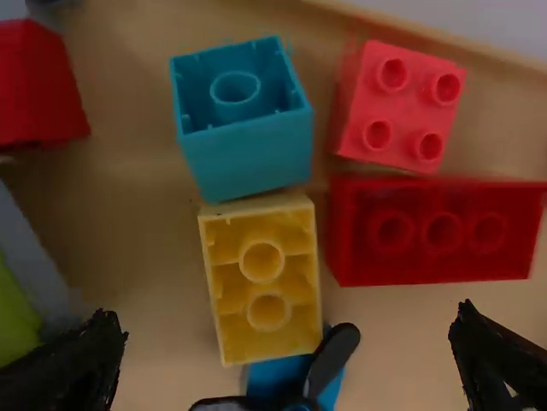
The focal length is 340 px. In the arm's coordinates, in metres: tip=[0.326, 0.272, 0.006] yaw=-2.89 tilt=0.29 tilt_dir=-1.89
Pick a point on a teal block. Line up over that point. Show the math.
Teal block: at (243, 145)
Where the gripper would land: (277, 311)
Error right in the picture ≈ -0.009 m
Error up in the picture ≈ 0.052 m
Picture right, in the arm's axes = (cos(yaw), sin(yaw)) = (cos(-2.89), sin(-2.89)) = (-0.969, -0.249)
Picture up, in the arm's axes = (-sin(yaw), cos(yaw)) = (0.249, -0.969)
Move = error right · picture right + error up · picture up = -0.009 · (-0.969, -0.249) + 0.052 · (0.249, -0.969) = (0.022, -0.048) m
New position = tip + move = (0.326, 0.272) + (0.022, -0.048) = (0.348, 0.224) m
Length of the move = √(0.022² + (-0.048)²) = 0.053 m
Lined up before the move (within 0.02 m)? 0.053 ≥ 0.02, so no
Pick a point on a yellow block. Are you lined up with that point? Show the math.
Yellow block: at (261, 277)
Where the gripper would land: (277, 311)
Error right in the picture ≈ -0.005 m
Error up in the picture ≈ 0.013 m
Picture right, in the arm's axes = (cos(yaw), sin(yaw)) = (cos(-2.89), sin(-2.89)) = (-0.969, -0.249)
Picture up, in the arm's axes = (-sin(yaw), cos(yaw)) = (0.249, -0.969)
Move = error right · picture right + error up · picture up = -0.005 · (-0.969, -0.249) + 0.013 · (0.249, -0.969) = (0.008, -0.011) m
New position = tip + move = (0.326, 0.272) + (0.008, -0.011) = (0.334, 0.261) m
Length of the move = √(0.008² + (-0.011)²) = 0.014 m
Lined up (within 0.02 m)? 0.014 < 0.02, so yes
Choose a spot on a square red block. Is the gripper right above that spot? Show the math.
Square red block: at (399, 108)
Where the gripper would land: (277, 311)
Error right in the picture ≈ 0.036 m
Error up in the picture ≈ 0.062 m
Picture right, in the arm's axes = (cos(yaw), sin(yaw)) = (cos(-2.89), sin(-2.89)) = (-0.969, -0.249)
Picture up, in the arm's axes = (-sin(yaw), cos(yaw)) = (0.249, -0.969)
Move = error right · picture right + error up · picture up = 0.036 · (-0.969, -0.249) + 0.062 · (0.249, -0.969) = (-0.019, -0.069) m
New position = tip + move = (0.326, 0.272) + (-0.019, -0.069) = (0.307, 0.203) m
Length of the move = √((-0.019)² + (-0.069)²) = 0.072 m
Lined up (within 0.02 m)? 0.072 ≥ 0.02, so no
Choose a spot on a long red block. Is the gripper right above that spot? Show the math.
Long red block: at (437, 232)
Where the gripper would land: (277, 311)
Error right in the picture ≈ 0.053 m
Error up in the picture ≈ 0.024 m
Picture right, in the arm's axes = (cos(yaw), sin(yaw)) = (cos(-2.89), sin(-2.89)) = (-0.969, -0.249)
Picture up, in the arm's axes = (-sin(yaw), cos(yaw)) = (0.249, -0.969)
Move = error right · picture right + error up · picture up = 0.053 · (-0.969, -0.249) + 0.024 · (0.249, -0.969) = (-0.045, -0.036) m
New position = tip + move = (0.326, 0.272) + (-0.045, -0.036) = (0.281, 0.236) m
Length of the move = √((-0.045)² + (-0.036)²) = 0.058 m
Lined up (within 0.02 m)? 0.058 ≥ 0.02, so no
